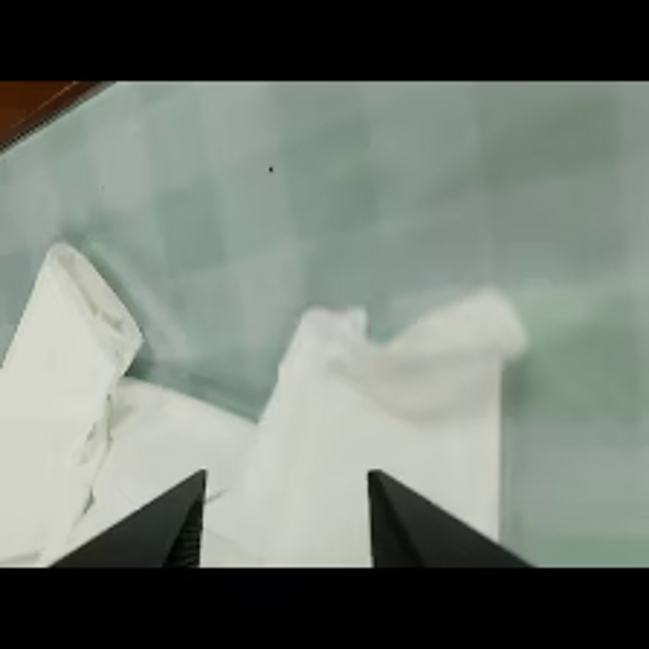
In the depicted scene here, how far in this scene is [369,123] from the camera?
0.25m

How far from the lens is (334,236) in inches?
10.45

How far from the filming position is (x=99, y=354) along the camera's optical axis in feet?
1.22

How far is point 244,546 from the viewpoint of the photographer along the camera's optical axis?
1.101ft

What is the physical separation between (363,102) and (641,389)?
0.14 m

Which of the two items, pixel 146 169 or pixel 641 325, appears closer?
pixel 641 325

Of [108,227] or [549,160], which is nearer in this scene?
[549,160]

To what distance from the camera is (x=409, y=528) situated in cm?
15.4

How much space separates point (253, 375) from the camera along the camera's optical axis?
31.0 cm

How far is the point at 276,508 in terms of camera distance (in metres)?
0.32

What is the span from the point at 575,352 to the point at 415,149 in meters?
0.09

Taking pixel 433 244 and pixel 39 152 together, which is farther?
pixel 39 152

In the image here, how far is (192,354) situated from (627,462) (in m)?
0.20

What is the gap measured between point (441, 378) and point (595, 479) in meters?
0.06

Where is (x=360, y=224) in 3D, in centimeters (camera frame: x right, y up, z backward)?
(3.0, 5.3, -25.7)

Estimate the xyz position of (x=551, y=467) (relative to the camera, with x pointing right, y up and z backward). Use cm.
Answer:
(9.3, -3.7, -22.9)

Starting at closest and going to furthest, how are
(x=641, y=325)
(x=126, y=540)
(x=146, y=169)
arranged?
(x=126, y=540) < (x=641, y=325) < (x=146, y=169)

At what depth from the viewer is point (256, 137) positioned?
28.0cm

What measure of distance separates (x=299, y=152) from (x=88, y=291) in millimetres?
160

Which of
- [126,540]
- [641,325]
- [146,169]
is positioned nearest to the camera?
[126,540]

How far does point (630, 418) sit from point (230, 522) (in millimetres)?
197

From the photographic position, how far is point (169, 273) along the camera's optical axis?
1.090ft

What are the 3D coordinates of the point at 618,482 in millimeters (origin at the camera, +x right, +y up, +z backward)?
(109, -40, -216)
